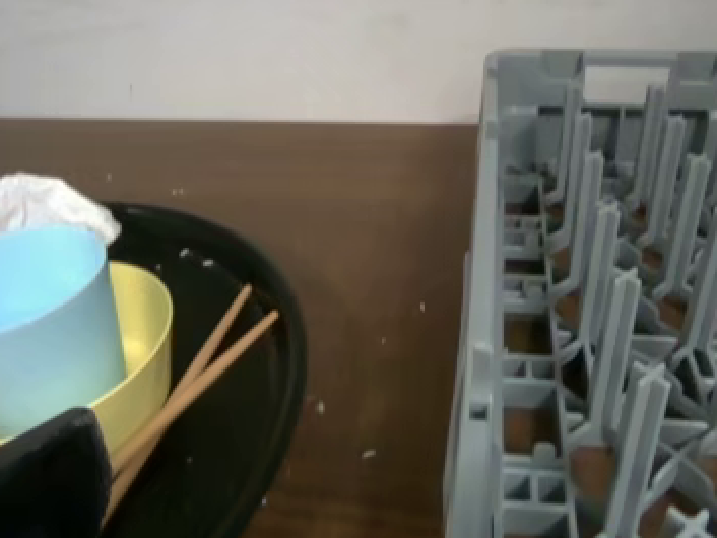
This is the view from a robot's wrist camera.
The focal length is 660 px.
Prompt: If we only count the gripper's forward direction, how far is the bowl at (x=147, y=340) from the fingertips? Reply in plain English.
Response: About 18.7 cm.

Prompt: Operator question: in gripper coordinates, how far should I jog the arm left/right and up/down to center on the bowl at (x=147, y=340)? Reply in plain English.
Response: Move the gripper 12.9 cm to the left and 11.9 cm down.

